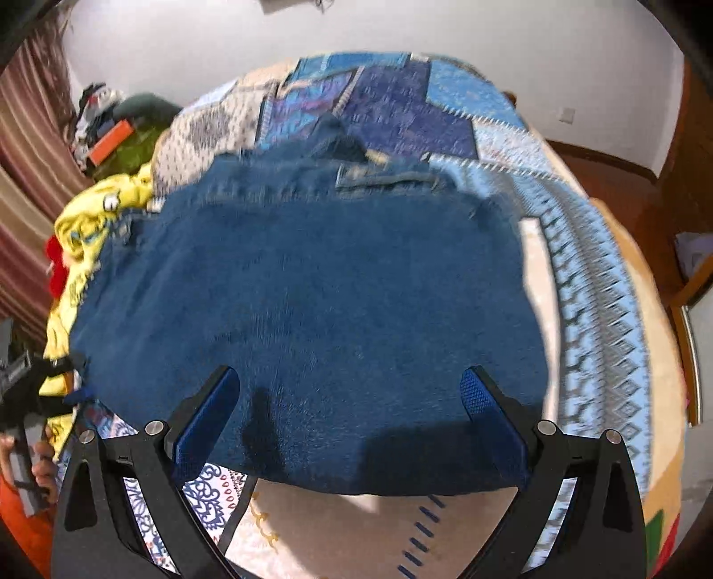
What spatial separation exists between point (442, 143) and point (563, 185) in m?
0.172

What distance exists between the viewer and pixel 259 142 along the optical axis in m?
0.401

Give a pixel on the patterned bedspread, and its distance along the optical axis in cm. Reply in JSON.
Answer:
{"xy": [579, 249], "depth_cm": 16.4}

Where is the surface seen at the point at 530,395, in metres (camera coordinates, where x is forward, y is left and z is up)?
(0.114, -0.096, -0.053)

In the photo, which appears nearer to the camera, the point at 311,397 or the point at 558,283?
the point at 311,397

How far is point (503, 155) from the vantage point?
29.7cm

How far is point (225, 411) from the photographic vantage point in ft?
0.299

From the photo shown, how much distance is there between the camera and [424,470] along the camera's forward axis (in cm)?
10.1

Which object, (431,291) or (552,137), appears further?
(552,137)

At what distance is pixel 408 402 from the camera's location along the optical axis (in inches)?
4.66

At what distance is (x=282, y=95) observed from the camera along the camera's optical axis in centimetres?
42.5

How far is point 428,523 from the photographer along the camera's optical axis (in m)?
0.098

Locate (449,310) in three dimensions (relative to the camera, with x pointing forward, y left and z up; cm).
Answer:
(13.9, -5.4, -0.8)

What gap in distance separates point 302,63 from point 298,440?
71.6cm

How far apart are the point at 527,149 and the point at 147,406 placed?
518 mm

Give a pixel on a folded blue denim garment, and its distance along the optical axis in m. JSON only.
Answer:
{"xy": [308, 302], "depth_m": 0.148}

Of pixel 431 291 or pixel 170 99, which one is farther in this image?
pixel 170 99

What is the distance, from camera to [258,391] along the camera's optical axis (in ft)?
0.421

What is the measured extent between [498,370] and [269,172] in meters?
0.215
